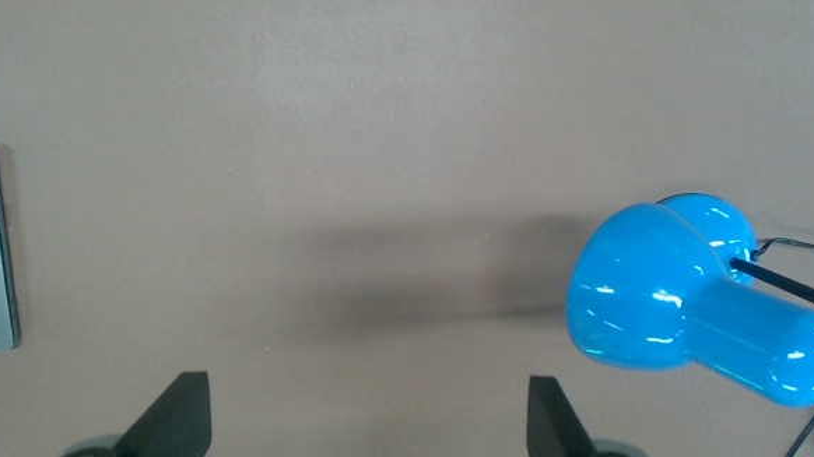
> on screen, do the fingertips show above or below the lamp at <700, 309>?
The fingertips appear below the lamp at <700, 309> in the picture.
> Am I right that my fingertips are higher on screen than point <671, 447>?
Yes.
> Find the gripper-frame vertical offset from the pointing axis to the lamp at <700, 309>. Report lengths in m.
It's 0.026m down.
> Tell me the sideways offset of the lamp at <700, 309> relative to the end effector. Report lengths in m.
Something like 0.179m to the right.
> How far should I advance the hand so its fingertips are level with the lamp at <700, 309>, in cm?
Looks like 14.2cm.
